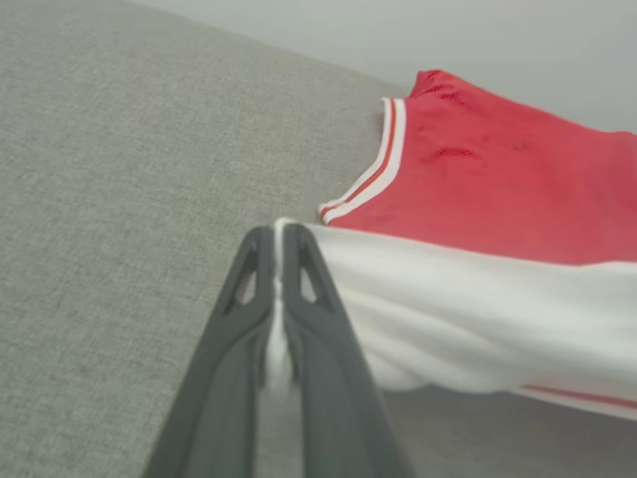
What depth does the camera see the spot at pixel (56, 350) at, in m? The spot at pixel (56, 350) sits about 0.177 m away.
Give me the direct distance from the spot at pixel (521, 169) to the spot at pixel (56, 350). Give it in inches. ~11.9 in
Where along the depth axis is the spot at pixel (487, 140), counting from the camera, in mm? Roughly 349 mm.
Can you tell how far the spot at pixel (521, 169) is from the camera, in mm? The spot at pixel (521, 169) sits about 336 mm away.
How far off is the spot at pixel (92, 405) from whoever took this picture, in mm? Somewhere near 169 mm.
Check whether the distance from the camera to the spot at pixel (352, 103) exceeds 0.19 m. yes
